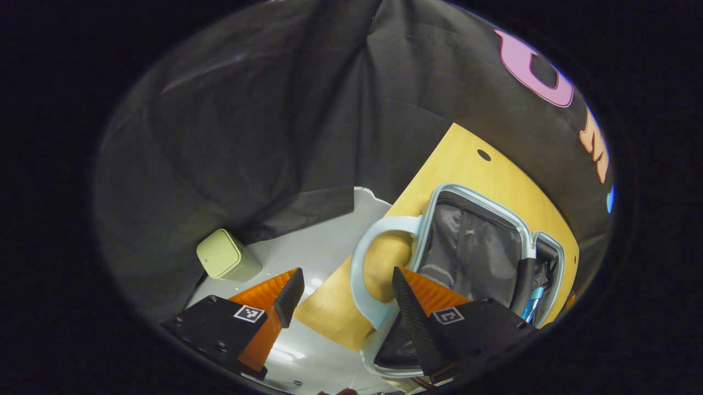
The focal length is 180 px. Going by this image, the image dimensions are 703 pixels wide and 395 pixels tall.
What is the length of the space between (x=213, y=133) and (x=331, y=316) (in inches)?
17.37

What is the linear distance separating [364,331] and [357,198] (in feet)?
3.222

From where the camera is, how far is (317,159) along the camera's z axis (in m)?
0.693

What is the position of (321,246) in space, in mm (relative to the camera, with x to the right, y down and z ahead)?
(-162, 292, 920)

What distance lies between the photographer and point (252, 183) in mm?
506

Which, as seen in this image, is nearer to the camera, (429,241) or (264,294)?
(264,294)

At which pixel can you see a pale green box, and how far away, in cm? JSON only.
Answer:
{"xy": [226, 256], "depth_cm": 54.5}

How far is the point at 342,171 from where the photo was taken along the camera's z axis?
32.44 inches

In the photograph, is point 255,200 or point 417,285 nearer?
point 417,285

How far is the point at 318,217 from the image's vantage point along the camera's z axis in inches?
37.33

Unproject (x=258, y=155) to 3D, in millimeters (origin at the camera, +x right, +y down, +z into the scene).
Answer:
(-264, -143, 439)

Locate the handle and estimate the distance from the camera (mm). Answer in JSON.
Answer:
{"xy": [358, 272], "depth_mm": 156}

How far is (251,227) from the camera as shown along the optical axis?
748 millimetres

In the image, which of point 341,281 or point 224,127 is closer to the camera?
point 341,281

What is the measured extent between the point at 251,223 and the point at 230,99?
0.629 metres

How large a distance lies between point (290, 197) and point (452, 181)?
658 mm

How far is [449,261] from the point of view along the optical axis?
188mm

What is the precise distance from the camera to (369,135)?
0.754 m

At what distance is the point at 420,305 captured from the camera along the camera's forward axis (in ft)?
0.251
